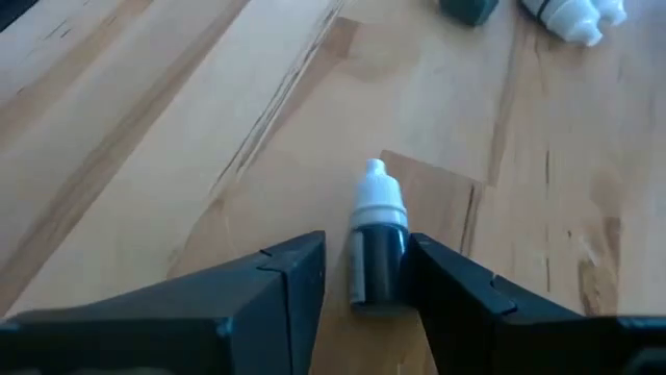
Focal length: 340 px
Q1. tool tip to the small dark food coloring bottle, distance please
(Unit: centimeters) Answer in JSON.
A1. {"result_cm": 1.0}

